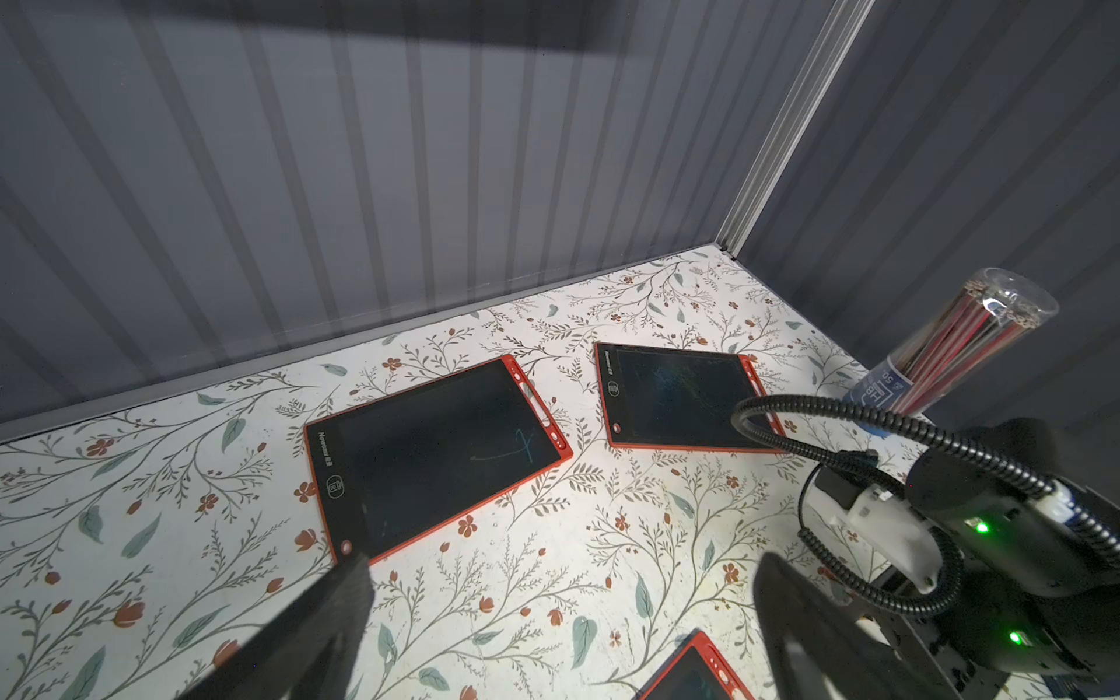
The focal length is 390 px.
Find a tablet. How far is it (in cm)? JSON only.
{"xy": [426, 453], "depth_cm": 37.7}
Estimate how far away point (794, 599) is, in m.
0.079
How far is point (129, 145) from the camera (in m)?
0.282
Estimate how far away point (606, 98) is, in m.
0.453
